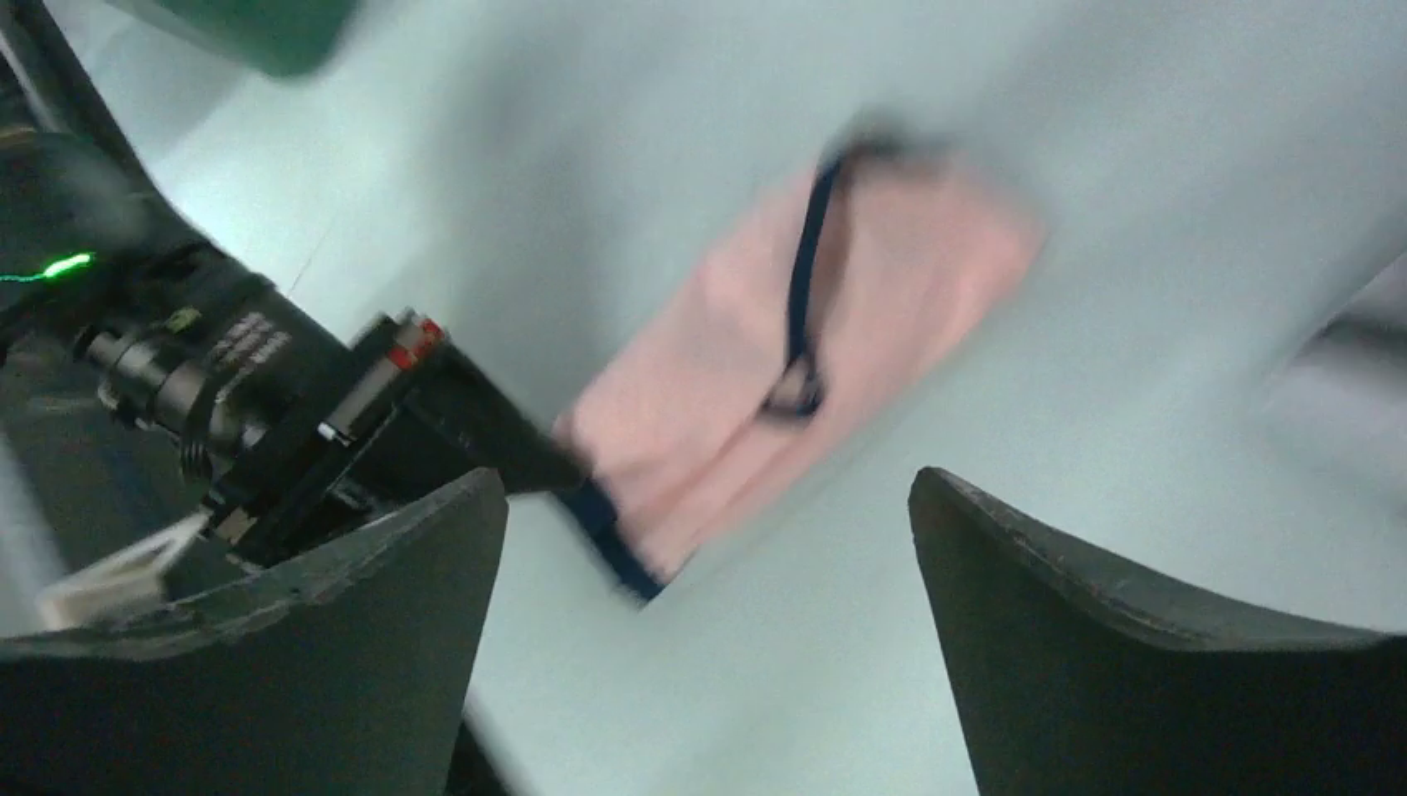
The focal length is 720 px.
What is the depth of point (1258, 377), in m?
0.256
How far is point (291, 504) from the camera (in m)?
0.223
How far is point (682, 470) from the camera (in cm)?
30.2
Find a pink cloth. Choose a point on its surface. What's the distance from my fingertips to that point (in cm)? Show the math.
Where the fingertips would meet: at (706, 483), depth ≈ 14.9 cm
Pink cloth: at (925, 247), depth ≈ 29.0 cm
Ahead = object depth − fingertip depth = 29.0 − 14.9 = 14.1 cm
Right of the fingertips ≈ 8.8 cm
Down from the fingertips ≈ -8.0 cm
Distance = √(ahead² + right² + down²) = √(14.1² + 8.8² + (-8.0)²) = 18.4 cm
